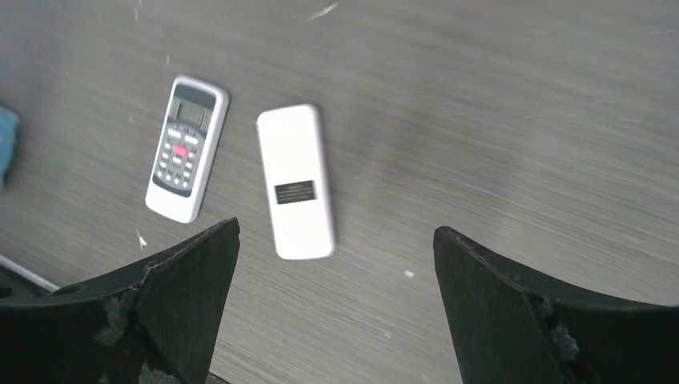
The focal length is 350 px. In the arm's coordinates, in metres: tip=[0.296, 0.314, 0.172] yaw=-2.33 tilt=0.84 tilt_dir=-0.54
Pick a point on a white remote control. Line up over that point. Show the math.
White remote control: pixel (198, 102)
Where the gripper would land: (380, 200)
Error right in the picture ≈ -0.163 m
Error up in the picture ≈ 0.088 m
Picture right, in the arm's axes = (cos(yaw), sin(yaw)) = (cos(-2.33), sin(-2.33)) = (-0.688, -0.725)
Picture up, in the arm's axes = (-sin(yaw), cos(yaw)) = (0.725, -0.688)
Move = error right × picture right + error up × picture up = -0.163 × (-0.688, -0.725) + 0.088 × (0.725, -0.688) = (0.176, 0.058) m
New position = tip + move = (0.296, 0.314) + (0.176, 0.058) = (0.472, 0.372) m
Length of the move = √(0.176² + 0.058²) = 0.185 m
Lined up already (within 0.02 m)? 0.185 ≥ 0.02, so no
